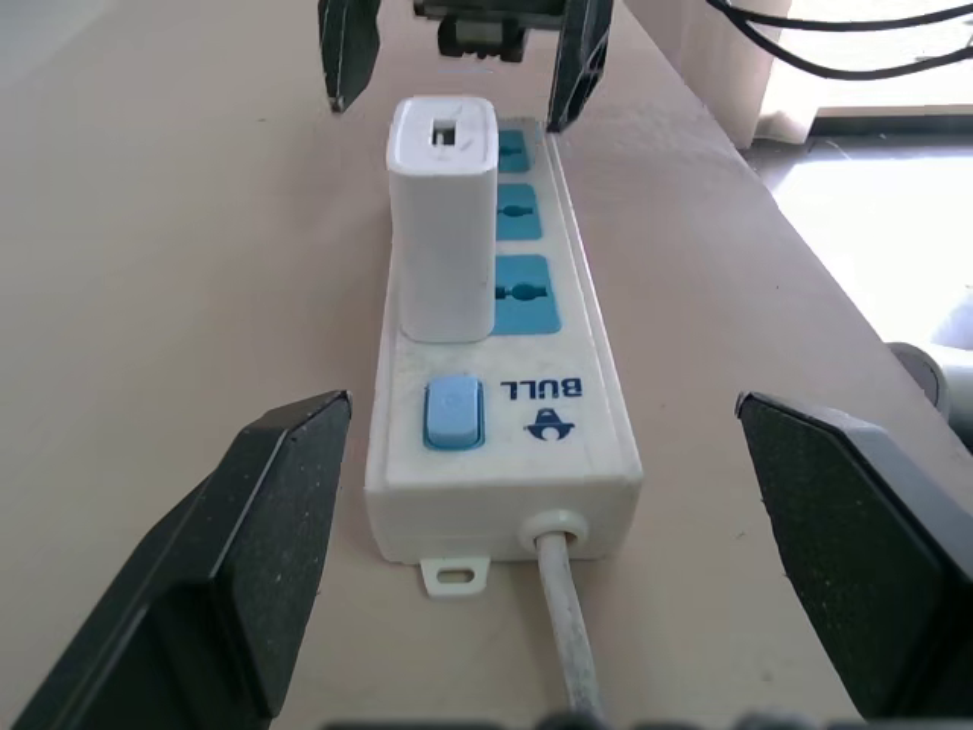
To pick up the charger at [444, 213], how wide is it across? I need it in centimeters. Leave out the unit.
2.2

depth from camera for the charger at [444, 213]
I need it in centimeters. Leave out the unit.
12.3

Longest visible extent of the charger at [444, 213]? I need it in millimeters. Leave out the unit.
57

